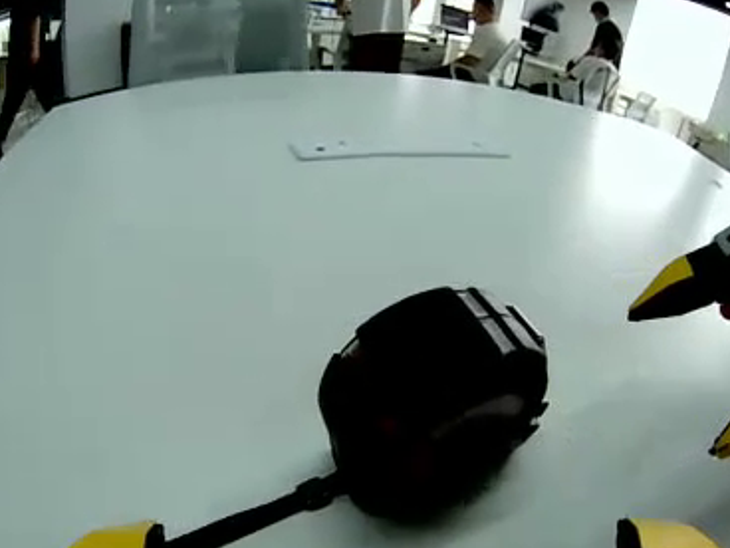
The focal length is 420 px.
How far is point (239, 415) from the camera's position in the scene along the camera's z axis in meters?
0.180

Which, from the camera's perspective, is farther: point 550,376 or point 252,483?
point 550,376

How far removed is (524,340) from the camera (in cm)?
13.0

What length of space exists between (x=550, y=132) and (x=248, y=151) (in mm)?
538

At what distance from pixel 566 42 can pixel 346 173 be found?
618.6 cm

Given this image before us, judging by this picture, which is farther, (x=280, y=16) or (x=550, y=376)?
(x=280, y=16)

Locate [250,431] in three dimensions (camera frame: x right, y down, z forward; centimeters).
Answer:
(-5.2, 6.9, 17.4)

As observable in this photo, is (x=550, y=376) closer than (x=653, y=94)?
Yes

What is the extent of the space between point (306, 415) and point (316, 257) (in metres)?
0.125

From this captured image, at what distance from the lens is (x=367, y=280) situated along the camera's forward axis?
10.54 inches

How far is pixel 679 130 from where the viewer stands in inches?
145.72

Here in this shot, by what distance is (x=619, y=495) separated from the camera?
154 millimetres

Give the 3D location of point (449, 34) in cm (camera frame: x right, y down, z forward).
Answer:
(71.4, -224.3, 340.9)

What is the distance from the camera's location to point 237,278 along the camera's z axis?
0.258m

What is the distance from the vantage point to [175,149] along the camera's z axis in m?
0.430

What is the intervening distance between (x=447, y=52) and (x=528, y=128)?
10.740 ft

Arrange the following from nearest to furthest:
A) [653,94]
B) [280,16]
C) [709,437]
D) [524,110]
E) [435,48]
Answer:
1. [709,437]
2. [524,110]
3. [280,16]
4. [435,48]
5. [653,94]

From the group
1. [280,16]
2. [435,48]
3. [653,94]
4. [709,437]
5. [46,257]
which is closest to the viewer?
[709,437]

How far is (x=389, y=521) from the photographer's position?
0.481ft

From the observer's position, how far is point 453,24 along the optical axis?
331.7 cm

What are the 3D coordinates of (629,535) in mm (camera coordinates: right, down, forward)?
(67, 66, 76)

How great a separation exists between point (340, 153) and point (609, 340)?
323 millimetres

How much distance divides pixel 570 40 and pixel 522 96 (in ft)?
18.078
